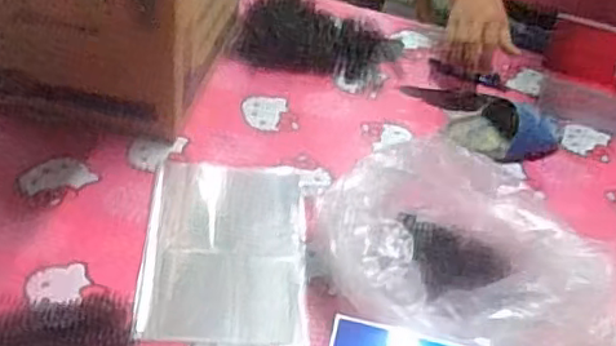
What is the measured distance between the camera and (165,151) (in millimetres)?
909

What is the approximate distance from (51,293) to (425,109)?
1.933 feet

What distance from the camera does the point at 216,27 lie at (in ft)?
3.40

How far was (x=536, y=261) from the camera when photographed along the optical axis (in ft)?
2.37

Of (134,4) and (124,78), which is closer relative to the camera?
(134,4)

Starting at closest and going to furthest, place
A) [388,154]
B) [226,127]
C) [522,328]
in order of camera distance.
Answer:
1. [522,328]
2. [388,154]
3. [226,127]

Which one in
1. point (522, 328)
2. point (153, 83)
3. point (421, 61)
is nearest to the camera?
point (522, 328)

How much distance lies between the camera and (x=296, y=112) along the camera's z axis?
102.2 cm

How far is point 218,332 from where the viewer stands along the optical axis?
2.323ft

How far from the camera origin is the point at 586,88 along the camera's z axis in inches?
41.95

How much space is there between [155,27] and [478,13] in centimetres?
48.0

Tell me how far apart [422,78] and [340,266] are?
47.5cm

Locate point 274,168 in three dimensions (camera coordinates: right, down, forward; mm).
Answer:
(-42, -6, 925)

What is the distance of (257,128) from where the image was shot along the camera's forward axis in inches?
38.65

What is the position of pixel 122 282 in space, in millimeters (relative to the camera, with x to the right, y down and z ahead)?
(-188, 110, 740)

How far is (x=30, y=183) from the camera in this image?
33.38 inches

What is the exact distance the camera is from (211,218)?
0.84 meters

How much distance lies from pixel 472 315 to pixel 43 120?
1.874 feet

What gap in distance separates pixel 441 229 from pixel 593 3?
558mm

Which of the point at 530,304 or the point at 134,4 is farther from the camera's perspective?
the point at 134,4

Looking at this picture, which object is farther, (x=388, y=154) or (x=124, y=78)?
(x=124, y=78)

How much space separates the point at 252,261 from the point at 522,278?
0.28m

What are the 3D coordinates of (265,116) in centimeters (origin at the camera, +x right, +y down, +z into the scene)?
(-5.8, -7.5, 100.0)
